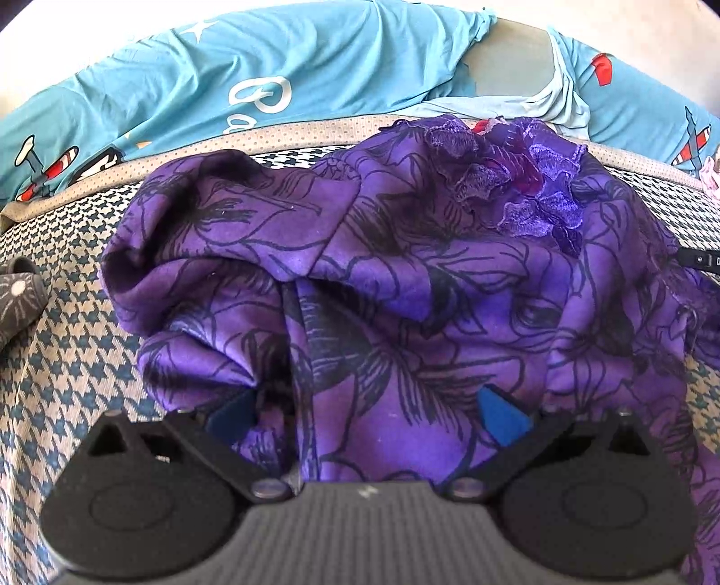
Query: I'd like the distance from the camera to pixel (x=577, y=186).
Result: approximately 195 millimetres
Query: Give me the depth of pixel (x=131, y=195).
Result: approximately 283 millimetres
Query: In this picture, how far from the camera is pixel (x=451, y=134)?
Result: approximately 224 millimetres
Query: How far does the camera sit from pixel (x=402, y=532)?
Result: approximately 48 millimetres
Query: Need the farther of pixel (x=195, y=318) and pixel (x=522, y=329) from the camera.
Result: pixel (x=522, y=329)
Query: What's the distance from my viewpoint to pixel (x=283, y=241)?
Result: approximately 153 millimetres
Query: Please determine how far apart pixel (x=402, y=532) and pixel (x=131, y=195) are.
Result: approximately 391 millimetres
